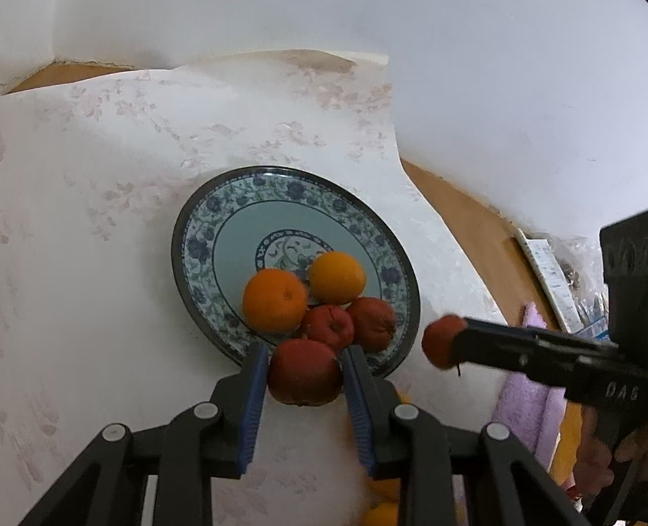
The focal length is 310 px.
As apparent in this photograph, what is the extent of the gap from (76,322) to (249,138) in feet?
0.758

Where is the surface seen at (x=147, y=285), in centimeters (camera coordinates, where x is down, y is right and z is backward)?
(1.3, -10.2, -15.7)

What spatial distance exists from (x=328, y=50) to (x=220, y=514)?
0.391m

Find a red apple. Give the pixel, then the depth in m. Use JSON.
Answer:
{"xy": [304, 372], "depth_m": 0.117}

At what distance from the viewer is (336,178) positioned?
12.15 inches

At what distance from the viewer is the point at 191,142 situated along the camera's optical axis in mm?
245

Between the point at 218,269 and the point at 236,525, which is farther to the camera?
the point at 218,269

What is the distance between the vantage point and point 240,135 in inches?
11.10

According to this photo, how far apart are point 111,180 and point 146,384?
152 mm

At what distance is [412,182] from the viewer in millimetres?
387

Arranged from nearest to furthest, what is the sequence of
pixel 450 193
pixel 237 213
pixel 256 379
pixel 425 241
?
pixel 256 379 → pixel 237 213 → pixel 425 241 → pixel 450 193

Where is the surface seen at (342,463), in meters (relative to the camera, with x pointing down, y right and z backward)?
(0.114, 0.013, -0.149)

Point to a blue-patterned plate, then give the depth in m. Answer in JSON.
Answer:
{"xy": [235, 202], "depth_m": 0.214}

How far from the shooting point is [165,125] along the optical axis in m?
0.240

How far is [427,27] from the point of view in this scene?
10.51 inches

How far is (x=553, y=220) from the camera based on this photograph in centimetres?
50.8

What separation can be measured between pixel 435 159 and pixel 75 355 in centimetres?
47.2

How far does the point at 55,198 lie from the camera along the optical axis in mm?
151

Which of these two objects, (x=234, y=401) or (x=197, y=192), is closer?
(x=234, y=401)
